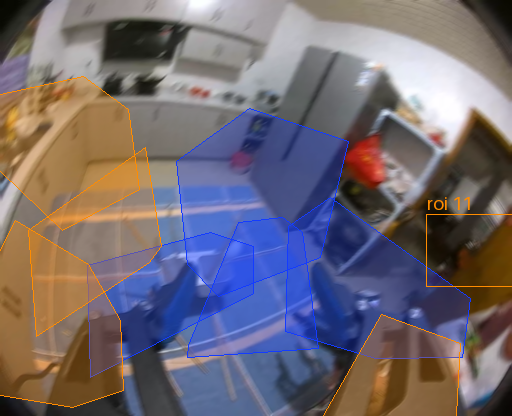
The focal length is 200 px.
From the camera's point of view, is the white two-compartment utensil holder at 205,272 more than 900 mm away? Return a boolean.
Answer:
false
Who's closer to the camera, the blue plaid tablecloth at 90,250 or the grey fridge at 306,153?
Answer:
the blue plaid tablecloth
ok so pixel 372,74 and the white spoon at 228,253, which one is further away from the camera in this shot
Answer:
pixel 372,74
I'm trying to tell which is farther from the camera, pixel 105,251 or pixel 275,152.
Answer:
pixel 275,152
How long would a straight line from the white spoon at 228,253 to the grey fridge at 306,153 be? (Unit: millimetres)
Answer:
1462 mm
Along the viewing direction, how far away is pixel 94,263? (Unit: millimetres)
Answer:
365 mm
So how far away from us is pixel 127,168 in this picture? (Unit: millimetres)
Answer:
1803 mm
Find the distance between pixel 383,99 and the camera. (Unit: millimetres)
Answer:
1159 mm
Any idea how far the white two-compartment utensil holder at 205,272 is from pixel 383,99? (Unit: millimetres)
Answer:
1737 mm
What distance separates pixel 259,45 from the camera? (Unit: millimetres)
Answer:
1745 mm
